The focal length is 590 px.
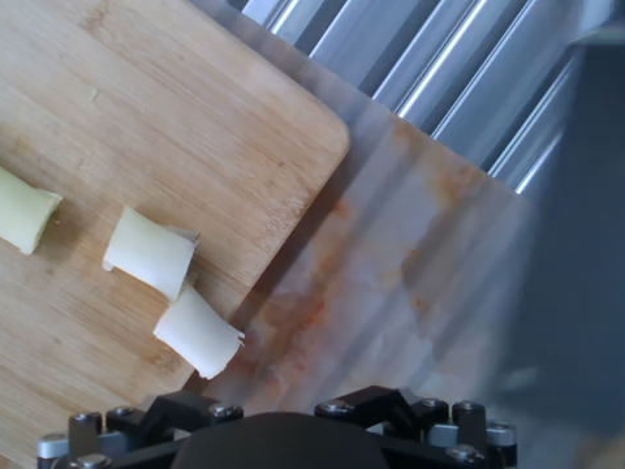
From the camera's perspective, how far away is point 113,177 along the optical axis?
0.28 metres

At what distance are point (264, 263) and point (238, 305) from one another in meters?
0.03

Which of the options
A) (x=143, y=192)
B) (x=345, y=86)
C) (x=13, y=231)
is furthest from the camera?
(x=345, y=86)

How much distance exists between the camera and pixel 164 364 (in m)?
0.30

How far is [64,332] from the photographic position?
0.29m

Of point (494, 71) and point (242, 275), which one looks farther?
point (494, 71)

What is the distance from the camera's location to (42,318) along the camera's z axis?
28.4 cm

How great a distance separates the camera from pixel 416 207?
1.069ft

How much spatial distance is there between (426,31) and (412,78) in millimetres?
25

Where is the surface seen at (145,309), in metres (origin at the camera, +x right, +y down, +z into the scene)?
(-0.084, 0.037, 0.292)

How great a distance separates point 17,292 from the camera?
11.05 inches

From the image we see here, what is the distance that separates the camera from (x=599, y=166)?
0.34m

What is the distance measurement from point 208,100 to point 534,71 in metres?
0.18

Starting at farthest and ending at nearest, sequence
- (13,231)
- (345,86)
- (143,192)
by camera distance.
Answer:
(345,86) → (143,192) → (13,231)

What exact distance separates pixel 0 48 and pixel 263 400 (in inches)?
8.71

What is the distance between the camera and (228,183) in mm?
289

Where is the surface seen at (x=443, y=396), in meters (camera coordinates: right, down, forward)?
(0.076, 0.094, 0.346)

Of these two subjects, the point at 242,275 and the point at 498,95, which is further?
the point at 498,95

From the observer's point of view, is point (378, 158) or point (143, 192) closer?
point (143, 192)

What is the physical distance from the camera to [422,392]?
0.34m

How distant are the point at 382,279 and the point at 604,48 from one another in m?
0.18

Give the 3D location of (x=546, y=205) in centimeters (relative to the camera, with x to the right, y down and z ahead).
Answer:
(13.2, -1.7, 33.9)

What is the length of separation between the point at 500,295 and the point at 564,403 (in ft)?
0.26
